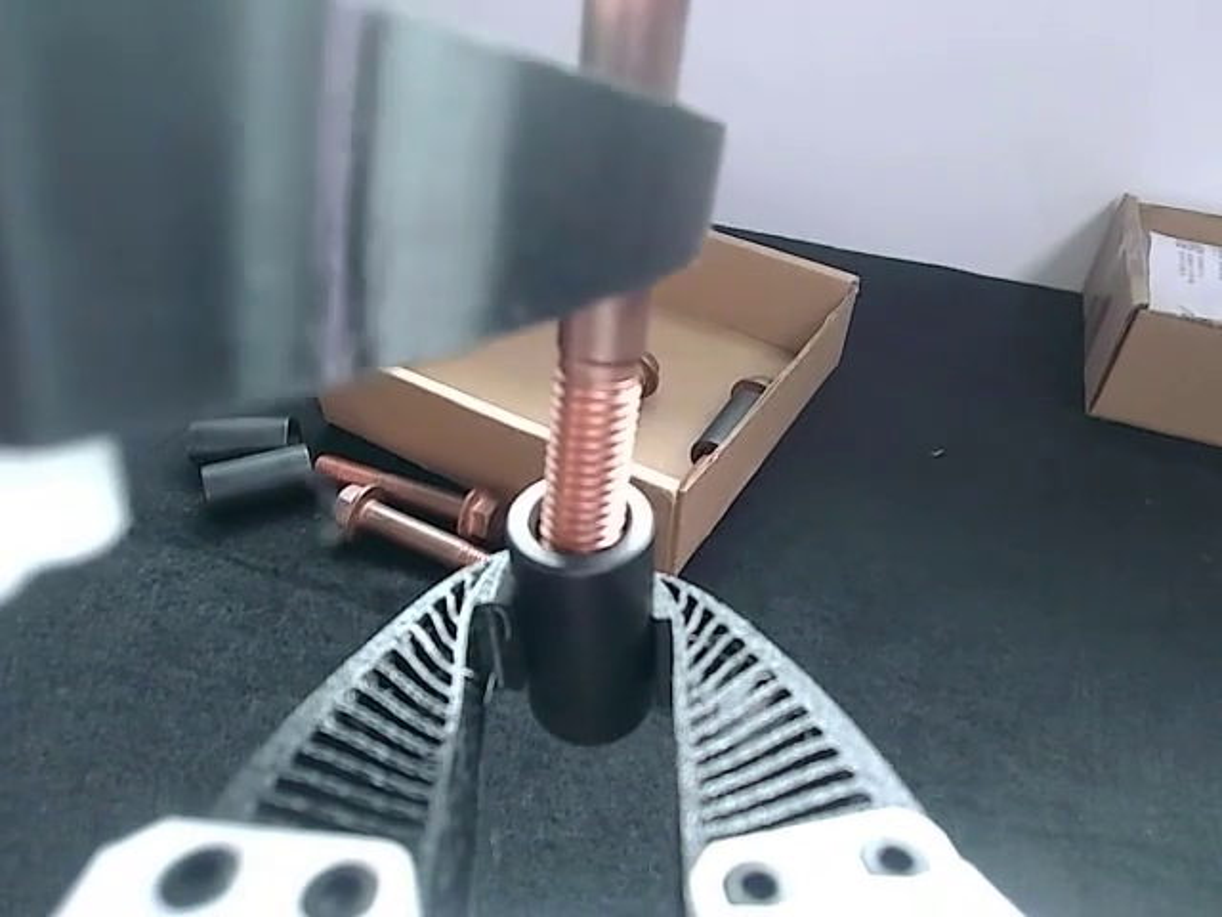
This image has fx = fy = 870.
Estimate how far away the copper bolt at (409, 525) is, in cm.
28.4
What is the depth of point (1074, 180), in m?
0.412
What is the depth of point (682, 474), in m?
0.324
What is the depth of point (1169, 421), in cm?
34.4
